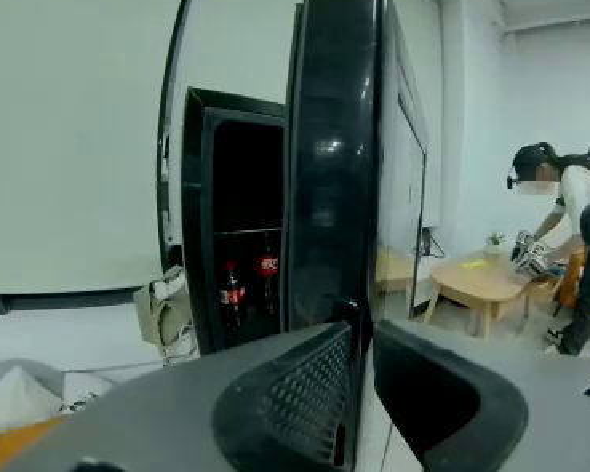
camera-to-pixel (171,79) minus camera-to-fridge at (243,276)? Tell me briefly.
24.3 cm more distance.
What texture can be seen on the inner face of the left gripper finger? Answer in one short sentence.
It has a grid-like pattern of small raised bumps or dimples.
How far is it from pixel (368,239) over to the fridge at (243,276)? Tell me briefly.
Close to 51.7 cm.
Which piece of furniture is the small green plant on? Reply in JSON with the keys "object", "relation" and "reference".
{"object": "small green plant", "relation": "on", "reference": "wooden table"}
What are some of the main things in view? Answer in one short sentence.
There is an open black cabinet or fridge with bottles, a wooden table, a small plant, a bag, and a person in a dark cap.
